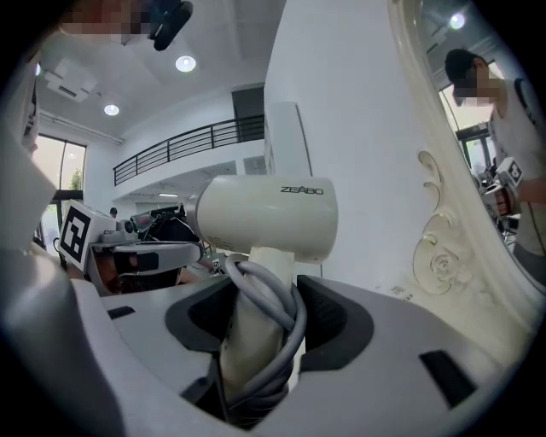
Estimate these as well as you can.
The camera sees point (299, 148) at a depth of 88 cm.
From the viewpoint of this photo, point (358, 259) is 50 cm away.
Between point (194, 110) and point (300, 142), the one lying at greater depth is point (194, 110).
Of point (257, 236) and point (246, 125), the one with the larger depth is point (246, 125).
Point (239, 111) has a depth from the camera of 314 cm.
The vector from point (246, 125) to point (194, 110) has a length of 190 cm.
distance from point (257, 236) to point (300, 142) is roughly 98 cm
